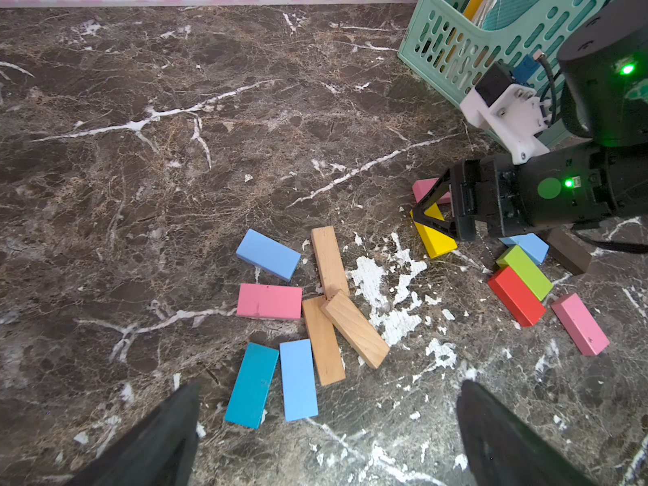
Q: which closer to fingertip, the green brick at (512, 258) or the yellow brick at (440, 244)
A: yellow brick
Q: Estimate how far the pink brick at (574, 316) sits to the left or right of the gripper tips. Measure in inches. Count right as positive.
A: +11.2
Q: By how much should the gripper move forward to bring its tips level with the pink brick at (574, 316)? Measure in inches.
A: 7.1
